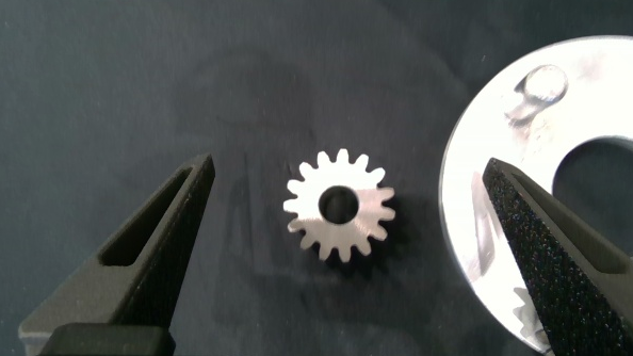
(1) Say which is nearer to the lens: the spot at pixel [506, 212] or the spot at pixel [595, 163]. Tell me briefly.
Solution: the spot at pixel [506, 212]
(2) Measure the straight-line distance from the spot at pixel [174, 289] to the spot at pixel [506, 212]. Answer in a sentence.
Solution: It comes to 101 millimetres.
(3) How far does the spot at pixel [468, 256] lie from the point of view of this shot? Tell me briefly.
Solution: Roughly 141 millimetres from the viewpoint.
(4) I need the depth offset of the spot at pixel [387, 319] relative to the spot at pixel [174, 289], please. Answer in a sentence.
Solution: The spot at pixel [387, 319] sits 58 millimetres further back.
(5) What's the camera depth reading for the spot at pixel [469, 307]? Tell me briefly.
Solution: Roughly 147 millimetres.
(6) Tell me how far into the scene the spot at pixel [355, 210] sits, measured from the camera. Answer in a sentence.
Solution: It's about 145 millimetres away.
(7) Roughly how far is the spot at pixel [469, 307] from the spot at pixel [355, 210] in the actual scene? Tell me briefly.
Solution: roughly 65 millimetres
